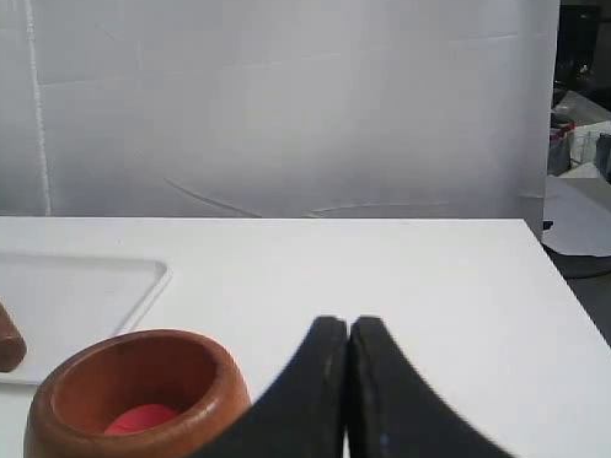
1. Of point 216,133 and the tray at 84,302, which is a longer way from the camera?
point 216,133
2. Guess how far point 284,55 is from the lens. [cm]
75.7 cm
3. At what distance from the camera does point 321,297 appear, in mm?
569 mm
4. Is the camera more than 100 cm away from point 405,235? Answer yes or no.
no
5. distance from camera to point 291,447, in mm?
71 mm
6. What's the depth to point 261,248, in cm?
66.8 cm
